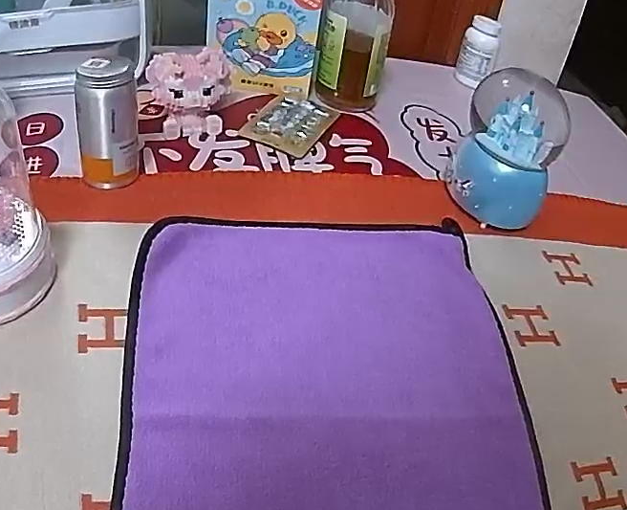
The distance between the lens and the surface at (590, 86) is 301.1 centimetres.
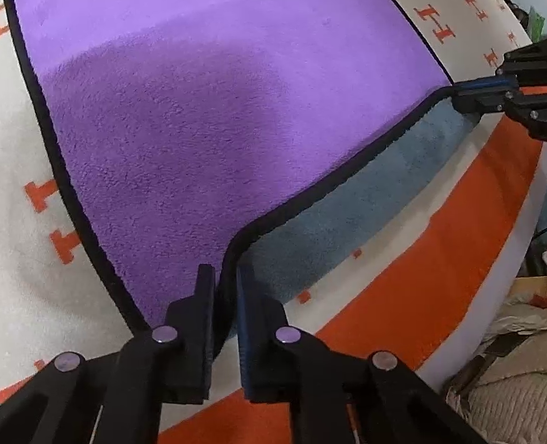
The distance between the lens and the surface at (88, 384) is 6.1 centimetres.
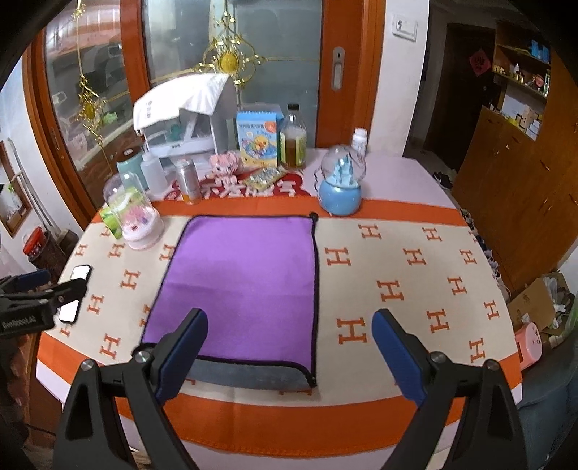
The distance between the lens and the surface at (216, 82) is 47.3 centimetres.
